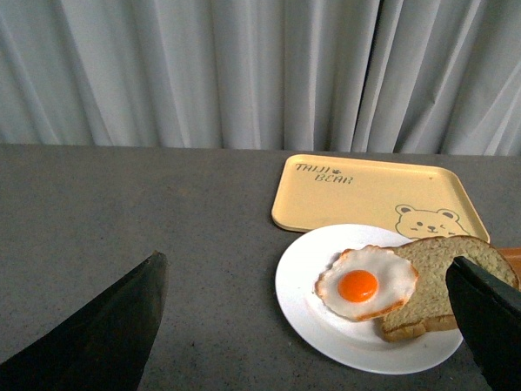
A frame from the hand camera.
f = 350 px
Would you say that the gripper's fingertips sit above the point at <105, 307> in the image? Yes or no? Yes.
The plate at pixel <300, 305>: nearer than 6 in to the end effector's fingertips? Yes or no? No.
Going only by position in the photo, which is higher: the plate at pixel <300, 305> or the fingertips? The fingertips.
